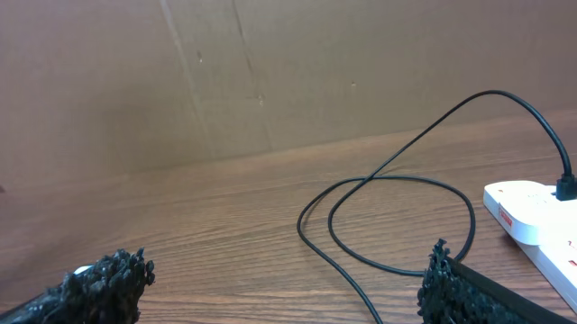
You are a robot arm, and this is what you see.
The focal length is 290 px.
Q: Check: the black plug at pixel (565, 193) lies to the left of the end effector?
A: no
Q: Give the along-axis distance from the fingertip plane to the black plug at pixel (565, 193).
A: The black plug at pixel (565, 193) is 14.8cm ahead.
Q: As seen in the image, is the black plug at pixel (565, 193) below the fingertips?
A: No.
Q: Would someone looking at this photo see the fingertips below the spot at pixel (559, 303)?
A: No.
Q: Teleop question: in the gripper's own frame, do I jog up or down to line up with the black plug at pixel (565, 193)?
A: It's down.
